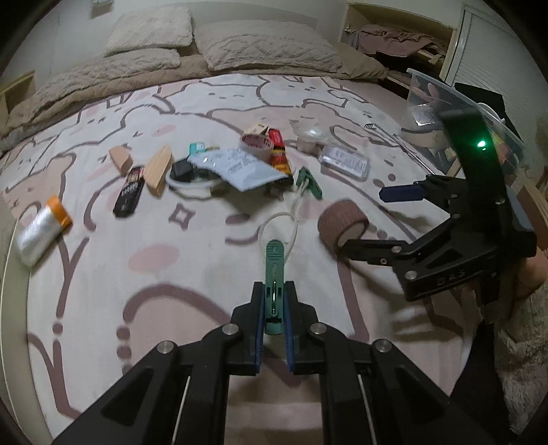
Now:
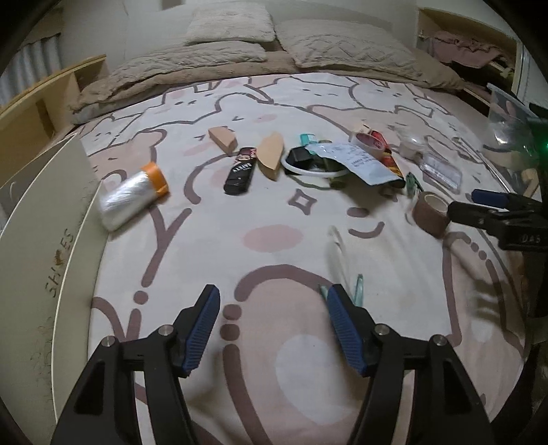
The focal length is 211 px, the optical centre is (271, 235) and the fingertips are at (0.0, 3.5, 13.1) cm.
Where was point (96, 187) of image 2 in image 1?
[13, 225]
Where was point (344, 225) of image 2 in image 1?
[221, 235]
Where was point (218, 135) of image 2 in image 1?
[115, 156]
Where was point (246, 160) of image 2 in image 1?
[134, 180]
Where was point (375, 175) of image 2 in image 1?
[253, 178]
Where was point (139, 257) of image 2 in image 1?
[52, 290]
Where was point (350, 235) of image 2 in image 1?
[226, 244]
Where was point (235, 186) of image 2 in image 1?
[121, 209]
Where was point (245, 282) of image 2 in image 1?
[131, 304]
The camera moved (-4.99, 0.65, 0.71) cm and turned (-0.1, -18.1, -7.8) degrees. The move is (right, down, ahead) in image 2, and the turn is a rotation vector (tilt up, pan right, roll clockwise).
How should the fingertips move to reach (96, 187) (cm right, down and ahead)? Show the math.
In image 1: (13, 225)
Lens distortion: too large to triangulate
Depth ≈ 17.5 cm
Right of the camera ≈ -20.2 cm
Down from the camera ≈ -5.5 cm
Offset = (right, down, depth) − fingertips = (-20.2, -5.5, 17.5) − (0.0, 3.5, 13.1) = (-20.2, -9.0, 4.4) cm
Would closing now pinch that exact spot? no
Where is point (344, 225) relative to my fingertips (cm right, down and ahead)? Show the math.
In image 1: (221, 235)
Lens distortion: too large to triangulate
Depth ≈ 17.9 cm
Right of the camera ≈ 6.4 cm
Down from the camera ≈ -0.9 cm
Offset = (right, down, depth) − fingertips = (6.4, -0.9, 17.9) − (0.0, 3.5, 13.1) = (6.4, -4.4, 4.8) cm
Would closing now pinch that exact spot? no
